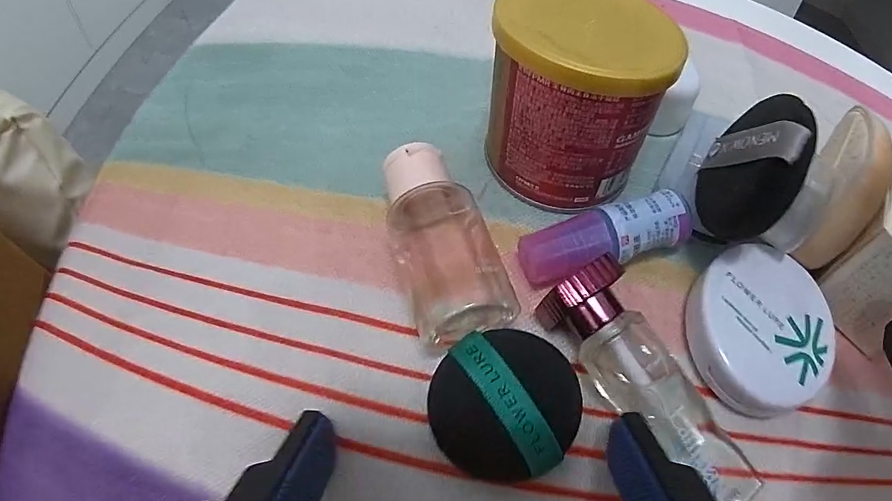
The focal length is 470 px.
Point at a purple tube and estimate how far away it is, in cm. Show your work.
Pixel: (608, 240)
Endpoints: (596, 206), (612, 258)
Apparent size = √((612 - 596)² + (258 - 206)²) = 54 px
Real size ≈ 1.6 cm
Depth = focal length · real size / apparent size = 470 · 1.6 / 54 = 13.9 cm
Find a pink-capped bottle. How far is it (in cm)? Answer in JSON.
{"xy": [447, 248], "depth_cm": 12.6}
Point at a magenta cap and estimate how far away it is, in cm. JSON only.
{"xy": [591, 296], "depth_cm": 12.2}
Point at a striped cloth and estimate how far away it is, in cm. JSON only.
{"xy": [290, 140], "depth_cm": 16.6}
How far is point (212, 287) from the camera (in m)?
0.139
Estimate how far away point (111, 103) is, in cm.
82.0
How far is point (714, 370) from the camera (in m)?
0.121
